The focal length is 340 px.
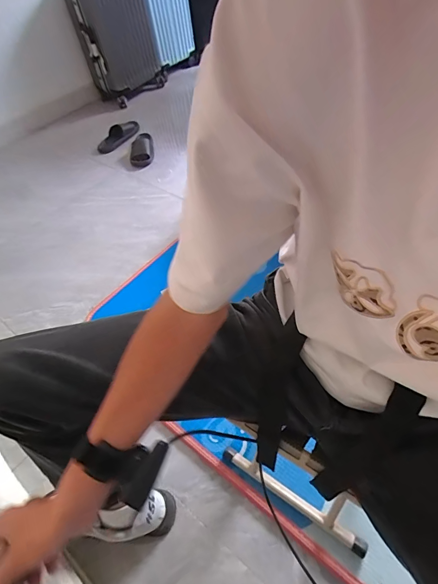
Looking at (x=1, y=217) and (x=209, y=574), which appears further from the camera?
(x=1, y=217)

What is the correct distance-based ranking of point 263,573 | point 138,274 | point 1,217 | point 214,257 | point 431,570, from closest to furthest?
point 214,257 → point 431,570 → point 263,573 → point 138,274 → point 1,217

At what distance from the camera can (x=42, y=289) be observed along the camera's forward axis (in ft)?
3.784

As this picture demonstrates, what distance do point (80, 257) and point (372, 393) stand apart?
3.721 feet

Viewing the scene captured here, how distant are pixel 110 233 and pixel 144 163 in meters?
0.487

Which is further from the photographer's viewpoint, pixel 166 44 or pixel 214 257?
pixel 166 44

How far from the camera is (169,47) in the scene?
85.71 inches

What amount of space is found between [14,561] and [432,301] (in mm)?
446

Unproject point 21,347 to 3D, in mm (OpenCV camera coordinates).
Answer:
(-242, 68, 413)

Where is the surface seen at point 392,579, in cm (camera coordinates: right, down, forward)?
(31.9, 52.8, 62.0)

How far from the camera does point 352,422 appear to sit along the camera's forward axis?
0.359 metres

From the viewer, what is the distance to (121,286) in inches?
45.41

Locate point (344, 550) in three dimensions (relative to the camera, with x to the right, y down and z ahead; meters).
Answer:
(0.245, 0.502, 0.657)

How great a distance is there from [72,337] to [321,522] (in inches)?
24.11

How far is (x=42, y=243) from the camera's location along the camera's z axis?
1289 mm

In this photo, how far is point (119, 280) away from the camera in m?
1.173

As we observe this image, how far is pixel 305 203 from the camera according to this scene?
22.5 cm

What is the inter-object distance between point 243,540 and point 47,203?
4.582 feet

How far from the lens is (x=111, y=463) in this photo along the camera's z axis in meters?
0.354

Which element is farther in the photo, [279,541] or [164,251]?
[164,251]

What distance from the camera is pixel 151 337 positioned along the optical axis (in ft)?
1.160

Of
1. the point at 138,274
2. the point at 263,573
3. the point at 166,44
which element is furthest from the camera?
the point at 166,44

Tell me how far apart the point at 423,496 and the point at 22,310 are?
114.7 centimetres
